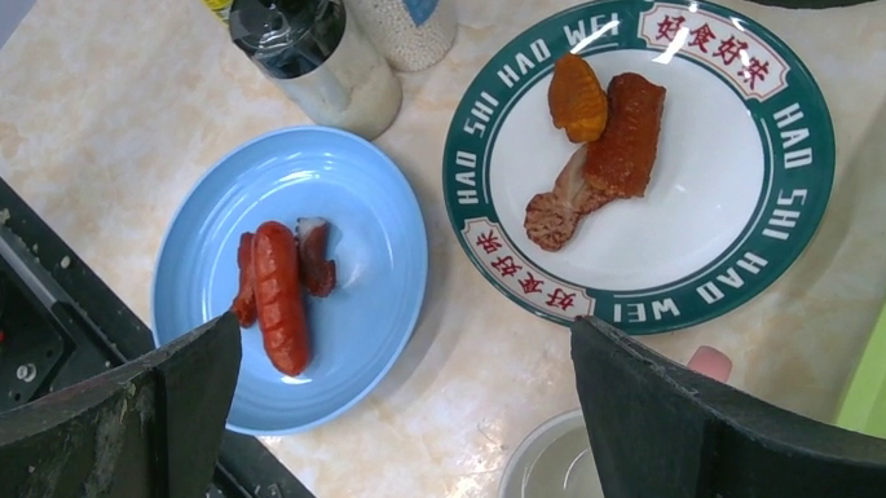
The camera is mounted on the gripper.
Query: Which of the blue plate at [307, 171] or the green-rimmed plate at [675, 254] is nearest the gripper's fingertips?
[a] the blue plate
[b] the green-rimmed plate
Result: b
